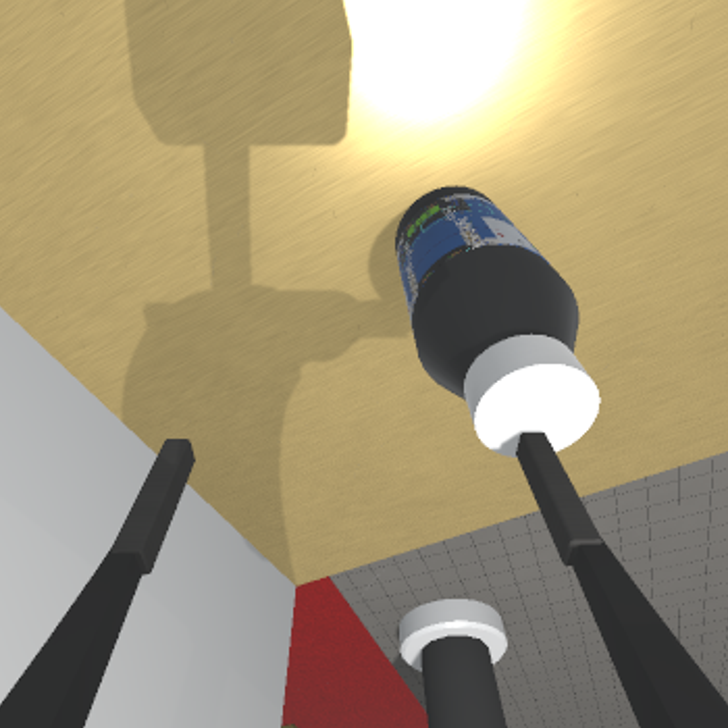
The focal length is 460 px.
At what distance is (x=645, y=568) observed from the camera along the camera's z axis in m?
0.372

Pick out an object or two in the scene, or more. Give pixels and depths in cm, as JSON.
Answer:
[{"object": "bottle", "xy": [494, 321], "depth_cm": 12.3}]

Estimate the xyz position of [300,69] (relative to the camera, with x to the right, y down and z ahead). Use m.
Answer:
(-0.025, -0.114, 0.175)

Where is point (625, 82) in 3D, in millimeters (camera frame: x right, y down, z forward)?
(101, -112, 181)

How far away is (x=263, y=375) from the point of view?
257 millimetres

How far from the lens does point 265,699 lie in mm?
846

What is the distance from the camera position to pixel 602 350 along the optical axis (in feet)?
0.829

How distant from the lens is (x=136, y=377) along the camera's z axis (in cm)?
25.5

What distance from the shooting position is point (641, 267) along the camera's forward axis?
8.88 inches

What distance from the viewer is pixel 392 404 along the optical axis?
0.888ft

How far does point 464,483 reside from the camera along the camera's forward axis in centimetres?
31.1

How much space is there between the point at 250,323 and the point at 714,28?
8.90 inches

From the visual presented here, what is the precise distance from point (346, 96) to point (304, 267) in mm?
75
